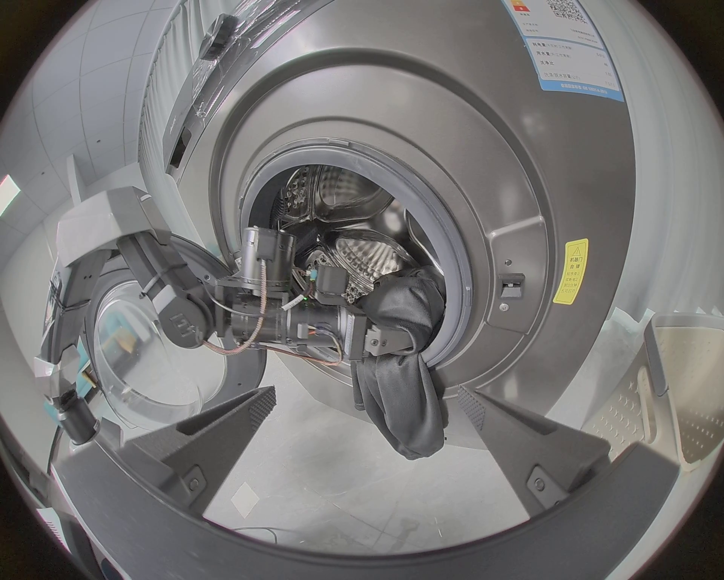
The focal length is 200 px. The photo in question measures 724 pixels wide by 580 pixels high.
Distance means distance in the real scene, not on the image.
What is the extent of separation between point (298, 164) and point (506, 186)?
0.168 meters

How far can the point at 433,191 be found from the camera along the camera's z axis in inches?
5.04

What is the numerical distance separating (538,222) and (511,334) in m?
0.110

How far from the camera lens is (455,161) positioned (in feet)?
0.357

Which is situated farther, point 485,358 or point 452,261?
point 485,358

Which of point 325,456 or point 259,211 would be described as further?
point 325,456

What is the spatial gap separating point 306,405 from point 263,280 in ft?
2.019

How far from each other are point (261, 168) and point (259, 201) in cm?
5.2

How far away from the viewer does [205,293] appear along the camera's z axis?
170 millimetres

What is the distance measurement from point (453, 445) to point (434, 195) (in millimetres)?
534

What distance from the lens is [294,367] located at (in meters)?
0.483

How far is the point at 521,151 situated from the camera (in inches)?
3.22

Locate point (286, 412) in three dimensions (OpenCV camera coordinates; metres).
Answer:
(-0.273, 0.442, 0.613)

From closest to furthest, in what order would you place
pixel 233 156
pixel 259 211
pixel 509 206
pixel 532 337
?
pixel 509 206 < pixel 532 337 < pixel 233 156 < pixel 259 211

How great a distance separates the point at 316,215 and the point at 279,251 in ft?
1.313

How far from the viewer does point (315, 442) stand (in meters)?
0.492

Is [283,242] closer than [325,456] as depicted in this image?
Yes

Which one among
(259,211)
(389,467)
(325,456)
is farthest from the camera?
(325,456)

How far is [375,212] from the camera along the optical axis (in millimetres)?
447

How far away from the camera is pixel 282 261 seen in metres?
0.187

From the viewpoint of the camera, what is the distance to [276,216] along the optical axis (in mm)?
286

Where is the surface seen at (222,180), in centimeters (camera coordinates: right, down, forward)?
(-19.3, -15.1, 21.3)

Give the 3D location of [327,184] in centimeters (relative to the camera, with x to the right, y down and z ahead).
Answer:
(-9.6, -28.9, 49.4)
